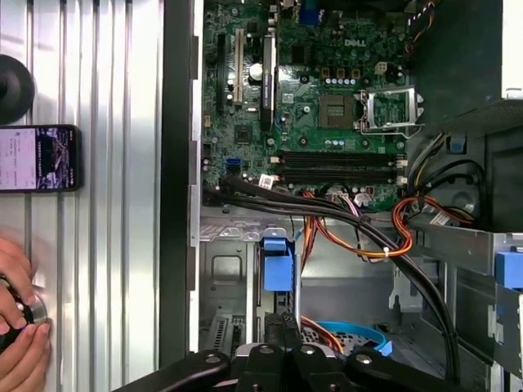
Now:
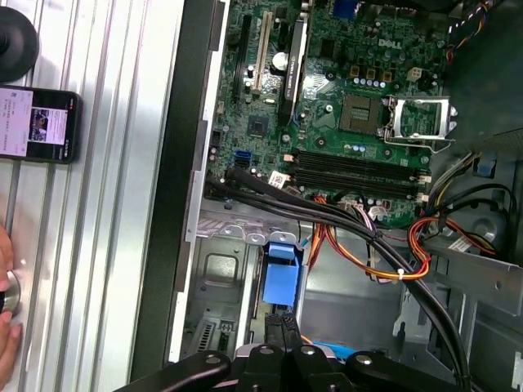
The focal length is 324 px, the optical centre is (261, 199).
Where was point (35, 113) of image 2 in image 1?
[39, 147]
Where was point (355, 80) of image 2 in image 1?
[327, 80]
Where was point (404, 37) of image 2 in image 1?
[368, 35]
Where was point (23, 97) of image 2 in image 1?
[26, 135]
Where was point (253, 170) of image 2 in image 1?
[244, 174]
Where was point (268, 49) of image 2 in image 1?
[244, 62]
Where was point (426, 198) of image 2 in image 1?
[405, 180]
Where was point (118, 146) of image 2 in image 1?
[118, 168]
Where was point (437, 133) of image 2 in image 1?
[408, 120]
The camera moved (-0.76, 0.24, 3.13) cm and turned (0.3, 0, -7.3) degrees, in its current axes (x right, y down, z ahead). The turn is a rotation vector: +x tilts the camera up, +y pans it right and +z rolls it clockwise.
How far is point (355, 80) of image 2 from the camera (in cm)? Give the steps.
Match in image 1: (327, 80)
Lens distortion: small
Corrected for the turn = (327, 80) rotated by (-0.3, 0, 7.3) degrees = (341, 91)
Parallax in x = 341 - 355 = -14 px
Pixels from centre = 341 - 261 = 80 px
Depth = (focal length · move right - pixels from centre · move ahead) / parallax = (324 · (-0.76) - 80 · 3.13) / (-14) = (-246.24 - 250.4) / (-14) = -496.64 / (-14) = 35.5 cm
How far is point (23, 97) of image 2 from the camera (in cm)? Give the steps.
Match in image 1: (26, 135)
Lens distortion: small
Corrected for the turn = (26, 135) rotated by (-0.3, 0, 7.3) degrees = (36, 107)
Parallax in x = 36 - 23 = 13 px
Pixels from centre = 36 - 261 = -225 px
Depth = (focal length · move right - pixels from centre · move ahead) / parallax = (324 · (-0.76) - (-225) · 3.13) / 13 = (-246.24 - (-704.25)) / 13 = 458.01 / 13 = 35.2 cm
